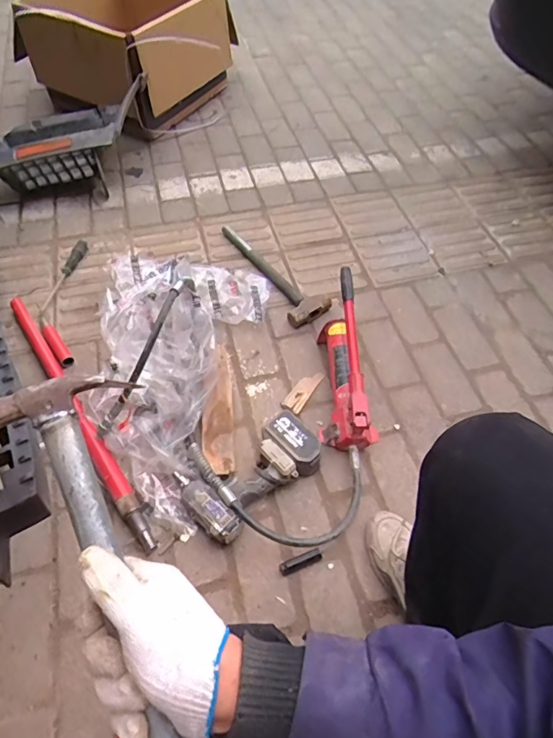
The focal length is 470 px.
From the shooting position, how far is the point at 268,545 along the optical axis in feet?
2.763

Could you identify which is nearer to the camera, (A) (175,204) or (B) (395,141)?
(A) (175,204)

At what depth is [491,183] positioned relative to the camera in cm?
149.0

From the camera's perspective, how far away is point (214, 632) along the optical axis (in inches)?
13.37

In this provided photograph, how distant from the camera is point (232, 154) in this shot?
5.183ft

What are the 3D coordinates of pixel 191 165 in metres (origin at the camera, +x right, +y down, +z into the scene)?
(-0.275, -0.659, 1.519)

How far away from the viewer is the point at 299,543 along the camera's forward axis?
2.605 ft

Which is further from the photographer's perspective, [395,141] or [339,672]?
[395,141]

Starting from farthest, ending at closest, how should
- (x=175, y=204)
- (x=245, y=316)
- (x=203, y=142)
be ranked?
(x=203, y=142)
(x=175, y=204)
(x=245, y=316)

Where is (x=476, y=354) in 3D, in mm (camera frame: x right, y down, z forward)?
(462, -33, 1084)

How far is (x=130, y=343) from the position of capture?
1.013 metres

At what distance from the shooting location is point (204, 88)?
1.679m

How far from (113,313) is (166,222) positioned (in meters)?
0.459

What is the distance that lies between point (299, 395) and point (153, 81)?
3.767 feet

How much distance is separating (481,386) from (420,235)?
20.97 inches

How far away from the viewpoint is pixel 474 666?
0.345 m

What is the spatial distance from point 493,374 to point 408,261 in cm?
40.5

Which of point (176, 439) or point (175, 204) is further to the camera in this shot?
point (175, 204)

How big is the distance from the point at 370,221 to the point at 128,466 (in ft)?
3.170

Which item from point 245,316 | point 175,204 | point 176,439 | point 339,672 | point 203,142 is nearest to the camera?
point 339,672

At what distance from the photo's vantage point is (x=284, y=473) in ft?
2.872

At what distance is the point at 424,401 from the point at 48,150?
3.862 ft

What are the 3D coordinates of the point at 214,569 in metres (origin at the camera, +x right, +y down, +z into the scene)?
(-0.108, 0.350, 0.818)
